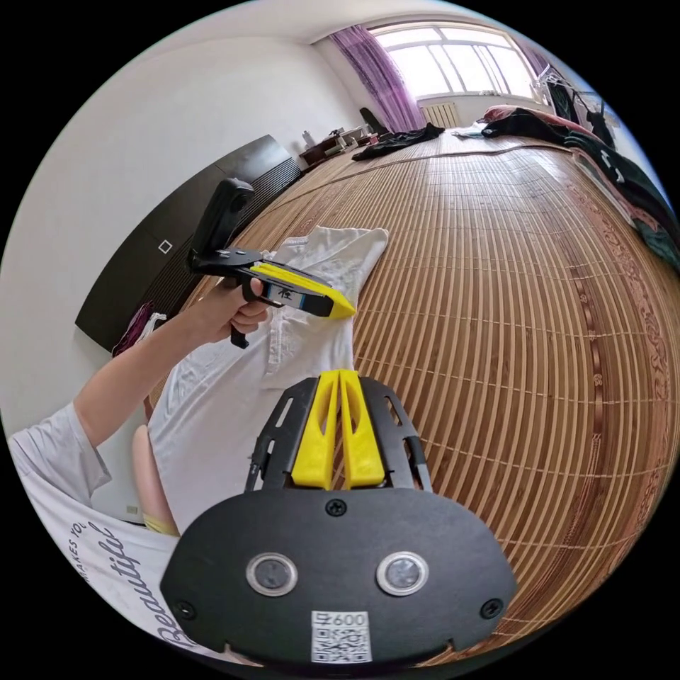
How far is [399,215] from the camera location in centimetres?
39.7

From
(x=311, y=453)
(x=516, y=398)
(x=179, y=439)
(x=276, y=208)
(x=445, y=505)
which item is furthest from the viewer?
(x=276, y=208)

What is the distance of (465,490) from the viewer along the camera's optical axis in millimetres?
142

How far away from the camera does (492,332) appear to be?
0.200 meters

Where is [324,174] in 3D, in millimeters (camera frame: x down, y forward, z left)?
(-1167, 1039, 109)

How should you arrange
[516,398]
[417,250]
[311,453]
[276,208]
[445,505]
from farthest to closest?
[276,208] > [417,250] > [516,398] > [311,453] > [445,505]

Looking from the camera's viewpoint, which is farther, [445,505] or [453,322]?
[453,322]

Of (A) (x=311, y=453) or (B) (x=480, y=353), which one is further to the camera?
(B) (x=480, y=353)

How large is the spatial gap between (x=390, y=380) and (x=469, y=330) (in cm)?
11.9

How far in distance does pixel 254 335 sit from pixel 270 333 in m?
0.062

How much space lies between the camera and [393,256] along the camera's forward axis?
340 mm

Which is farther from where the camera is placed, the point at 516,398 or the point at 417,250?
the point at 417,250

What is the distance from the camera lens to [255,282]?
194 millimetres

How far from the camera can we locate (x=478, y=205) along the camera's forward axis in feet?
0.986

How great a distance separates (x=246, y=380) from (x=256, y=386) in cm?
4.2

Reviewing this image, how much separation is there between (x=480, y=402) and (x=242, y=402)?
385 mm

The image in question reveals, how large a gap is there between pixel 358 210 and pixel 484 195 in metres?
0.347

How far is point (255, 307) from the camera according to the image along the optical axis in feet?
0.761

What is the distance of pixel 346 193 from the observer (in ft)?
2.021

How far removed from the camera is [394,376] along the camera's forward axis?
240 millimetres

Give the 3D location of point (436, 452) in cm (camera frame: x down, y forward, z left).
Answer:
(10.8, 17.5, -9.9)

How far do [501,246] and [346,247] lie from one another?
0.316 m

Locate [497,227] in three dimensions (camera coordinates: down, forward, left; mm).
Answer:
(-222, 256, -288)
